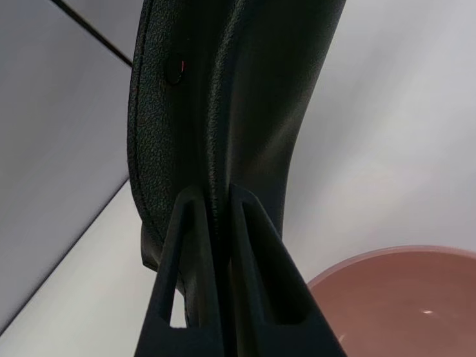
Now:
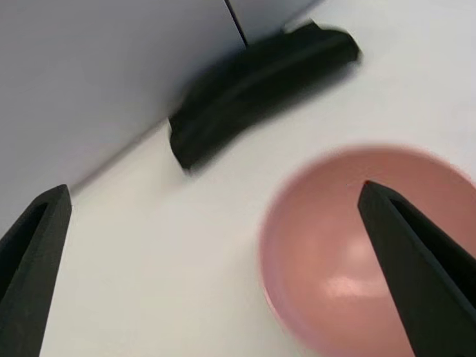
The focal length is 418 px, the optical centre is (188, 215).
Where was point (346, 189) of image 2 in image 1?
[347, 288]
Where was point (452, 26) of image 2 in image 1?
[423, 28]
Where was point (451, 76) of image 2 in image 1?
[438, 95]
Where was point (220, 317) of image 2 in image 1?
out of view
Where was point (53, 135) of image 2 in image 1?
out of view
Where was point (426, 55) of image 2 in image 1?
[400, 72]
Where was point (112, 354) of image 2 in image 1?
out of view
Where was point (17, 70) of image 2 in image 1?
out of view
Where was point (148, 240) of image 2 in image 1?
out of view
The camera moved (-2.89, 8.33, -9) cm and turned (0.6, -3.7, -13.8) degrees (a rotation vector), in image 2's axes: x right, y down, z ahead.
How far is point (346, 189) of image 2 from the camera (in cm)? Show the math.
Match in image 1: (347, 288)
Lens distortion: small
With the camera's turn undone = (347, 288) rotated by (-0.6, 3.7, 13.8) degrees = (355, 335)
Disparity in y = 335 - 189 = 146 px
Pixels from centre = 335 - 215 = 120 px
Depth = (focal length * move down - pixels from centre * move ahead) / disparity = (418 * 8.33 - 120 * (-9)) / 146 = (3481.94 - (-1080)) / 146 = 4561.94 / 146 = 31.2 cm
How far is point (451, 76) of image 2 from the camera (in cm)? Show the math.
Match in image 1: (438, 95)
Lens distortion: small
With the camera's turn undone = (438, 95) rotated by (-0.6, 3.7, 13.8) degrees = (498, 163)
Disparity in y = 163 - 76 = 87 px
Pixels from centre = 163 - 215 = -52 px
Depth = (focal length * move down - pixels from centre * move ahead) / disparity = (418 * 8.33 - (-52) * (-9)) / 87 = (3481.94 - 468) / 87 = 3013.94 / 87 = 34.6 cm
